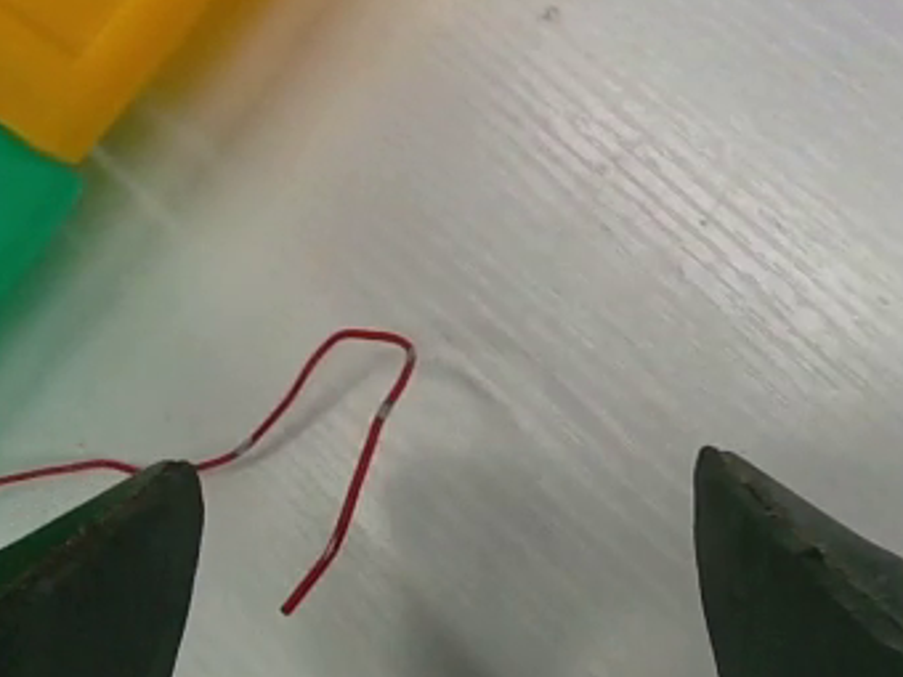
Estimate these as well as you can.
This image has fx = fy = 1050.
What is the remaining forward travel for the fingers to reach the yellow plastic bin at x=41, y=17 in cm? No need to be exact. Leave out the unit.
6
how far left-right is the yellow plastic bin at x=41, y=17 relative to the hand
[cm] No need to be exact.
6 left
